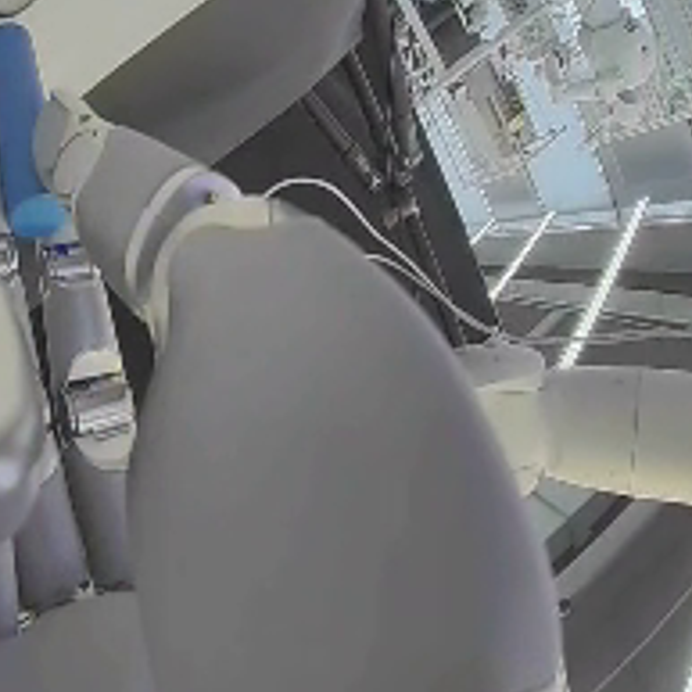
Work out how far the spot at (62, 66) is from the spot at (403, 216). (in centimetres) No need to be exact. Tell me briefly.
From the spot at (62, 66) to the spot at (403, 216) it is 56 cm.

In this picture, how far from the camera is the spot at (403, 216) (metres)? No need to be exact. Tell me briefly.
The distance from the camera to the spot at (403, 216) is 0.69 m.

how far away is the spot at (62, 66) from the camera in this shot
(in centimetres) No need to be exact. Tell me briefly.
The distance from the camera to the spot at (62, 66) is 16 cm.

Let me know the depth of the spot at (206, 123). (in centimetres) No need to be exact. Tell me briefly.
The estimated depth of the spot at (206, 123) from the camera is 41 cm.

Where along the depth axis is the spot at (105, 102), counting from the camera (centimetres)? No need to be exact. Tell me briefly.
The range from the camera to the spot at (105, 102) is 22 cm.

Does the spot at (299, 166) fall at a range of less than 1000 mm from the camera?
Yes.

